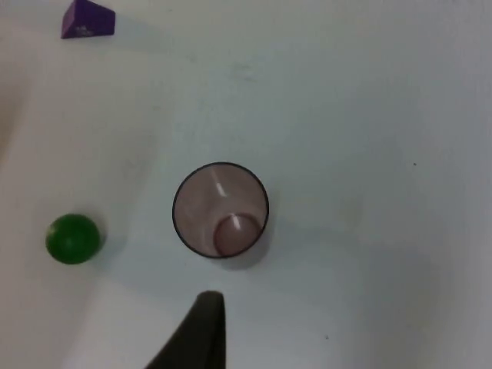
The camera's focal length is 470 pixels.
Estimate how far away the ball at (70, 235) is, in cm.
40.5
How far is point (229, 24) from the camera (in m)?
0.493
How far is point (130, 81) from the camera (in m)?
0.484
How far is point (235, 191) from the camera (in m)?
0.381
